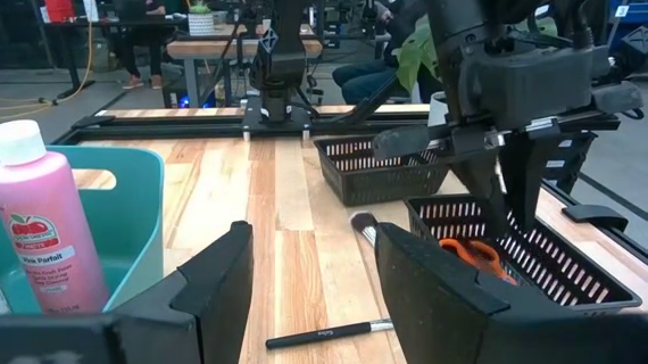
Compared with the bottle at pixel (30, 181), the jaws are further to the right in the image.
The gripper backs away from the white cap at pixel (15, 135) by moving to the right.
